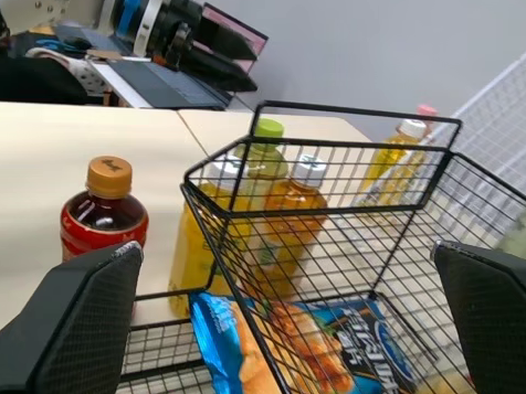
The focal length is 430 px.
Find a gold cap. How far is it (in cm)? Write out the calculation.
Location: (108, 180)
Edge pixels: (87, 177), (130, 177)
Span in pixels = 130 − 87 = 43 px
Real span ≈ 2.9 cm
Distance from the camera = focal length × real span / span in pixels = 430 × 2.9 / 43 = 29.0 cm
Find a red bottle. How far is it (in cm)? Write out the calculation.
Location: (104, 215)
Edge pixels: (61, 213), (135, 198)
Span in pixels = √((135 − 61)² + (213 − 198)²) = 76 px
Real span ≈ 5.4 cm
Distance from the camera = focal length × real span / span in pixels = 430 × 5.4 / 76 = 30.6 cm
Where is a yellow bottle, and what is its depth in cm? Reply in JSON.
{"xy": [192, 262], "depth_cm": 36.6}
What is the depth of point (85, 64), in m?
1.175
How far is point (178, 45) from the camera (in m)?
0.380
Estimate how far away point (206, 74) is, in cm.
40.6
